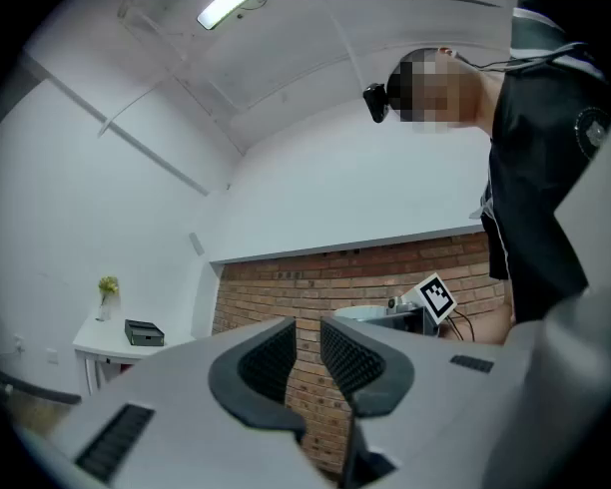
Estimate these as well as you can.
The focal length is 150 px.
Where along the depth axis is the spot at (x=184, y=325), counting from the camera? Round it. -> It's roughly 102 cm from the lens.
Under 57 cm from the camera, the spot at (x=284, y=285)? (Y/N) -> N
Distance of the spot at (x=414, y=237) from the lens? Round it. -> Maybe 60 cm.
